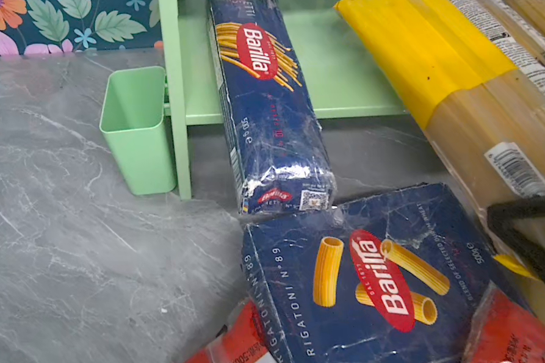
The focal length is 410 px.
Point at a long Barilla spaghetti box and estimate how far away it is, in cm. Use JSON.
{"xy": [282, 172], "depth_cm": 27.2}
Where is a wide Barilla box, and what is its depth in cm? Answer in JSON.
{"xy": [372, 274], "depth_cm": 33.5}
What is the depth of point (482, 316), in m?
0.294
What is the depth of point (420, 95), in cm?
29.6
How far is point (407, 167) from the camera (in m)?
0.484
